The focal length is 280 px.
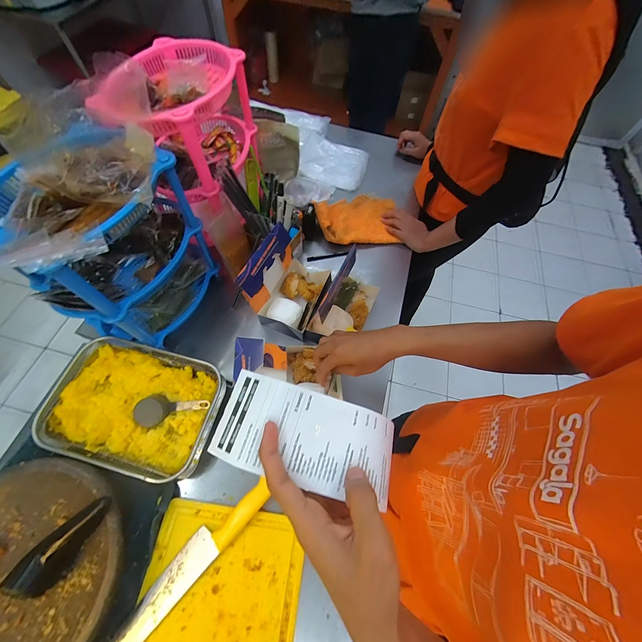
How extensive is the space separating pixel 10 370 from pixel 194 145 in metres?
1.58

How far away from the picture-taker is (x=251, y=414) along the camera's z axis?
0.25 m

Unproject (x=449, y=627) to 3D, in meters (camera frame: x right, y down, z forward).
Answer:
(0.140, 0.334, 0.305)

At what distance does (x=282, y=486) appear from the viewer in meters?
0.21

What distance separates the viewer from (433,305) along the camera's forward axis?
178.1 centimetres

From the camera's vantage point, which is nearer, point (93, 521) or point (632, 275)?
point (93, 521)

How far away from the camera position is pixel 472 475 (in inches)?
10.87

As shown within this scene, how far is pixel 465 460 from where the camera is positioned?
0.31 m

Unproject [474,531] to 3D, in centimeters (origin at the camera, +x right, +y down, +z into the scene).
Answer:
(14.8, 20.3, 27.0)

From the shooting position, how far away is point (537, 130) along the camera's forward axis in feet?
1.63

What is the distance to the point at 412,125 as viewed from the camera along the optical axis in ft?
7.52

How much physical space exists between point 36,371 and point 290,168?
1537 mm

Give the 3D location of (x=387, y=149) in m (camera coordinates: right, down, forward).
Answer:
(0.228, -0.589, 0.963)

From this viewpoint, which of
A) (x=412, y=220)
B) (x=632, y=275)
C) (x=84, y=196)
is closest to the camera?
(x=84, y=196)

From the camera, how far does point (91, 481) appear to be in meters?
0.44

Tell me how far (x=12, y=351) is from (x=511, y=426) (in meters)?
1.98

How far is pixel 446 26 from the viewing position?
1565 millimetres

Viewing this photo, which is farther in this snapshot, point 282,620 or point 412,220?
point 412,220

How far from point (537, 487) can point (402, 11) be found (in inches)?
69.73

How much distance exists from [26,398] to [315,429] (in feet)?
5.67

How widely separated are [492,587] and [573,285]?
214.0 centimetres

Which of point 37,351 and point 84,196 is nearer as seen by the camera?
point 84,196

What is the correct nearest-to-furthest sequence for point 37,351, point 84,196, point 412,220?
point 84,196 < point 412,220 < point 37,351
